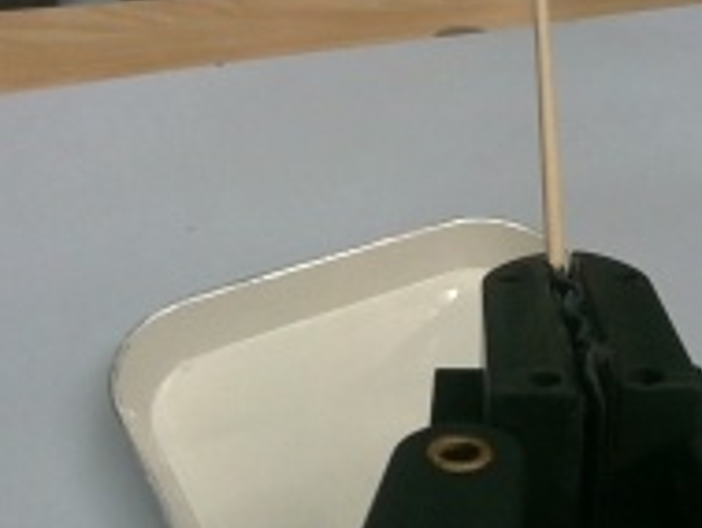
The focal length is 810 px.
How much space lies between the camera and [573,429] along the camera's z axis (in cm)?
7.5

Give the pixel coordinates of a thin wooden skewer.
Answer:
[544, 57]

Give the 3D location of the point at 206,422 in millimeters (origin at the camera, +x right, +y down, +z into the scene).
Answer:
(-39, 43, 229)

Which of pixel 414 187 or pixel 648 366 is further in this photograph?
pixel 414 187

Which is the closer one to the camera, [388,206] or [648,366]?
[648,366]

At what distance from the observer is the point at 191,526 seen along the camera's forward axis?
200 mm

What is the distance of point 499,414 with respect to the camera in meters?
0.077

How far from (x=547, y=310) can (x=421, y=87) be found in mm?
290

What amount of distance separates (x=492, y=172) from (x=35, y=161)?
0.169 meters

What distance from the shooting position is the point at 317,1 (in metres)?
0.461

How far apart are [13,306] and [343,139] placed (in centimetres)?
14.0

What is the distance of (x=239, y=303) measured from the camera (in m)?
0.244

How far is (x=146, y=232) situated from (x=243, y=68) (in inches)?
4.33

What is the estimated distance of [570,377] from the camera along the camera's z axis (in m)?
0.079

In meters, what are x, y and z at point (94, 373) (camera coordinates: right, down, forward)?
(-0.071, 0.031, 0.240)

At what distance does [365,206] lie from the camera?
1.003 ft

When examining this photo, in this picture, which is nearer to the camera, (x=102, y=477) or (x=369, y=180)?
(x=102, y=477)

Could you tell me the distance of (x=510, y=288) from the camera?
0.102 meters
